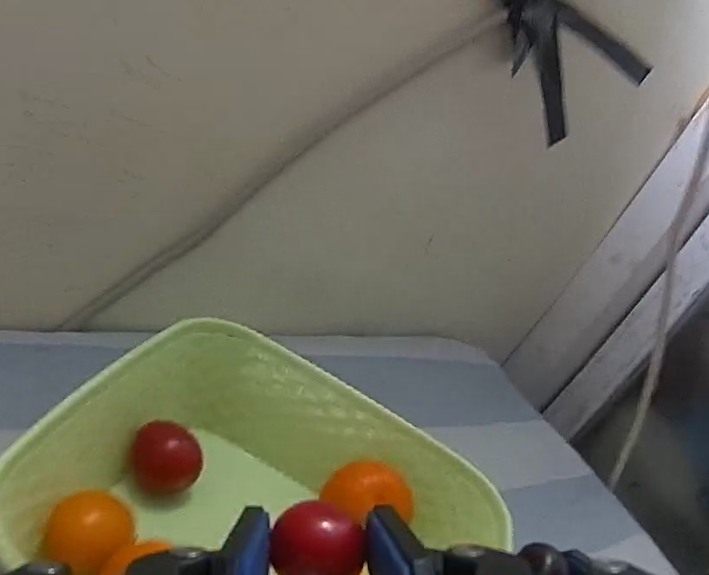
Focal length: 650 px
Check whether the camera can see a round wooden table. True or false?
False
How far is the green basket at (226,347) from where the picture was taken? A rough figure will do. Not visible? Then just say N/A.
28 centimeters
